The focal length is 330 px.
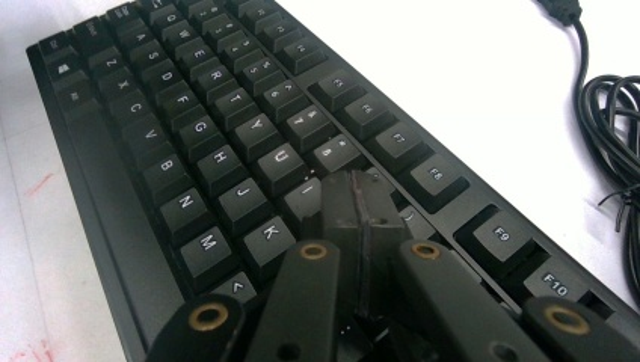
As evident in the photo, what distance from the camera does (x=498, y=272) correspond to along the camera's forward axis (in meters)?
0.099

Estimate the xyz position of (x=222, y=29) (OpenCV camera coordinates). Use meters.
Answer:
(-0.049, -0.077, 0.165)

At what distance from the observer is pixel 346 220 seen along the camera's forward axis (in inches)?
3.03

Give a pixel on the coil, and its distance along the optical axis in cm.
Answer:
[612,113], 14.0 cm

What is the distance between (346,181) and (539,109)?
0.120 meters

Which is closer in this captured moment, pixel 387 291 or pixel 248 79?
pixel 387 291

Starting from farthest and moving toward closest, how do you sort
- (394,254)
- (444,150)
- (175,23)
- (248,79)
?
(175,23), (248,79), (444,150), (394,254)

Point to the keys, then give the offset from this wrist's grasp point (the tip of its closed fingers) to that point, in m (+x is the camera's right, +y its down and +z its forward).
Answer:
(227, 151), offset (-0.044, -0.020, 0.014)

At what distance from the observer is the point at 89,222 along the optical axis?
0.122 m

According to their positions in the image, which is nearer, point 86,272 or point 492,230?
point 492,230

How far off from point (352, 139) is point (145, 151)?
0.082 m

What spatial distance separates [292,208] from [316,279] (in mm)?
51

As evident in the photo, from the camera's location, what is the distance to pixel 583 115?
5.78 inches

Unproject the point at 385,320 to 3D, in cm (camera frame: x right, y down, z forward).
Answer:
(1.7, 3.5, 8.1)

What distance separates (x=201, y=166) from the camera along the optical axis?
0.123 m

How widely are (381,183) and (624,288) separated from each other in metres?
0.099

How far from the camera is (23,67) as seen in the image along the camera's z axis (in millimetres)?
190

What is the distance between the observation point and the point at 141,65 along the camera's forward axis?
0.156 meters

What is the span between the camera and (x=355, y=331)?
0.259 feet
